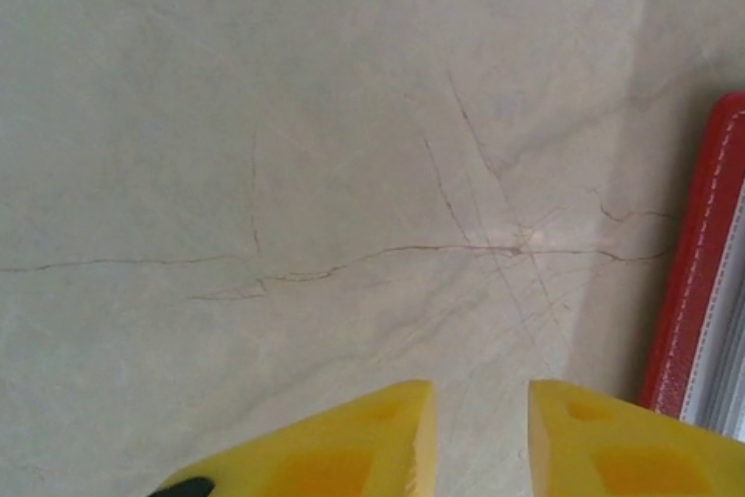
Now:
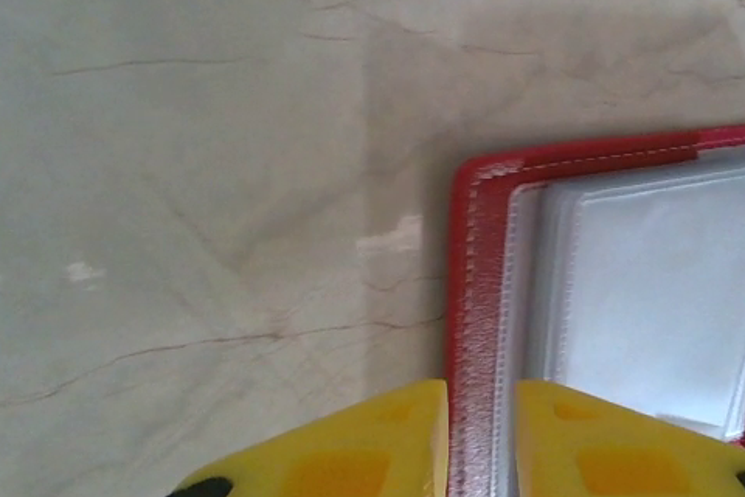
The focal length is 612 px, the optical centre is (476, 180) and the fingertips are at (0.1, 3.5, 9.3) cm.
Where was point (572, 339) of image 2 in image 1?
out of view
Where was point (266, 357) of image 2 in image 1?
[503, 271]
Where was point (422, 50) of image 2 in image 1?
out of view
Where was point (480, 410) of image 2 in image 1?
[685, 351]
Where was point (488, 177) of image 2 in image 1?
[743, 113]
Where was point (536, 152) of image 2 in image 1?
out of view
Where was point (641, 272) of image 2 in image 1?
out of view
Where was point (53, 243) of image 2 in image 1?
[359, 128]
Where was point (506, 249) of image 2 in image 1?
[742, 189]
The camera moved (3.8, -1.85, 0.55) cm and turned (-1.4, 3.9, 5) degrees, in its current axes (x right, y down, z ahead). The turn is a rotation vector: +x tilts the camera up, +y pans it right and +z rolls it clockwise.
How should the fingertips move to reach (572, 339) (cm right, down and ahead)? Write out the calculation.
In image 1: out of view, so can't triangulate
Depth by eye ≈ 12.9 cm
Right of the camera = (x - centre x) · depth / focal length = (572 - 476) · 12.9 / 612 = 2.0 cm
Down from the camera = (y - centre y) · depth / focal length = (339 - 180) · 12.9 / 612 = 3.4 cm
Offset = (right, down, depth) - fingertips = (2.0, 3.4, 12.9) - (0.1, 3.5, 9.3) = (1.9, -0.1, 3.6) cm
If I closed now, would that point be between the fingertips? no
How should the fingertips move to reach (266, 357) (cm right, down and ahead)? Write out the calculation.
In image 1: (503, 271)
Lens distortion: small
With the camera's turn undone = (503, 271) rotated by (1.4, -3.9, -5) degrees = (468, 255)
Shift in x = 468 - 266 = 202 px
Pixels from centre = 468 - 476 = -8 px
Depth = (focal length · move right - pixels from centre · move ahead) / shift = (612 · 3.8 - (-8) · 0.55) / 202 = (2325.6 - (-4.4)) / 202 = 2330 / 202 = 11.5 cm
Right of the camera = (x - centre x) · depth / focal length = (266 - 476) · 11.5 / 612 = -3.9 cm
Down from the camera = (y - centre y) · depth / focal length = (357 - 180) · 11.5 / 612 = 3.3 cm
Offset = (right, down, depth) - fingertips = (-3.9, 3.3, 11.5) - (0.1, 3.5, 9.3) = (-4.0, -0.2, 2.2) cm
If I closed now, would that point be between the fingertips? no
